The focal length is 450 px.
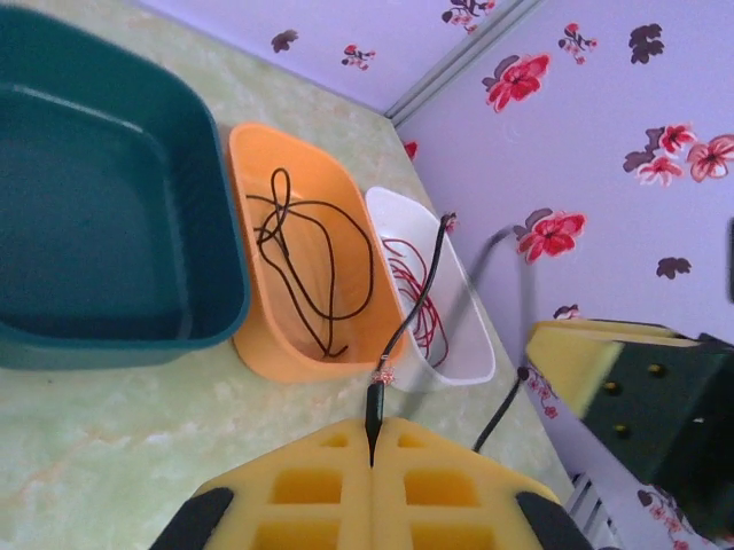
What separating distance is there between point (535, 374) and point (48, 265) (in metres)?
0.710

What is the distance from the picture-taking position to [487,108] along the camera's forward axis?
81.0 centimetres

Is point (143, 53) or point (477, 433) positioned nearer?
point (143, 53)

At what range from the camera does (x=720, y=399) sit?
0.556 ft

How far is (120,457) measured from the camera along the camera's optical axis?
0.267 m

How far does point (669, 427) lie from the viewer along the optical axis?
0.171 meters

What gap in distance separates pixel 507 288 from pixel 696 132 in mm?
354

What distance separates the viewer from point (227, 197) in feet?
1.121

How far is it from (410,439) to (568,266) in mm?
731

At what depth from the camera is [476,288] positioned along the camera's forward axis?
2.721ft

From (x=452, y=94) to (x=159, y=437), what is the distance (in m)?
0.776

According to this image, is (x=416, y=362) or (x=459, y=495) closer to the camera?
(x=459, y=495)

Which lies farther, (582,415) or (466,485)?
(582,415)

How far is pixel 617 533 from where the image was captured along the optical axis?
0.695 metres

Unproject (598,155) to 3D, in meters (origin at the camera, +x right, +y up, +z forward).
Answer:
(0.365, 0.189, 0.707)

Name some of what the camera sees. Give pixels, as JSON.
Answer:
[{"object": "black cable", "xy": [401, 327]}]

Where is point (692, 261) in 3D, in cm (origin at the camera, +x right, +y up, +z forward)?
(46.4, 1.8, 63.7)

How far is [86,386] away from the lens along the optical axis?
272mm
